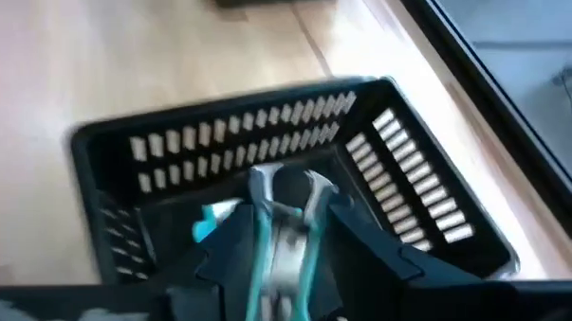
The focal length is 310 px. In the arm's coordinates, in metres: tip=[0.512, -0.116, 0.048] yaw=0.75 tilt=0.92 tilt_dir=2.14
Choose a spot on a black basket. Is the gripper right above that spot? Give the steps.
Black basket: pixel (161, 160)
Where the gripper would land: (281, 238)
Gap right in the image ~ -0.053 m
Gap up in the image ~ 0.031 m
Image right, in the arm's axes = (cos(yaw), sin(yaw)) = (cos(0.75), sin(0.75)) = (0.732, 0.682)
Image up, in the arm's axes = (-sin(yaw), cos(yaw)) = (-0.682, 0.732)
Move = gap right * image right + gap up * image up = -0.053 * (0.732, 0.682) + 0.031 * (-0.682, 0.732) = (-0.060, -0.013) m
Target = tip + move = (0.512, -0.116) + (-0.060, -0.013) = (0.452, -0.129) m
Distance to move = sqrt((-0.060)**2 + (-0.013)**2) = 0.061 m
Lined up (within 0.02 m)? 0.061 >= 0.02, so no
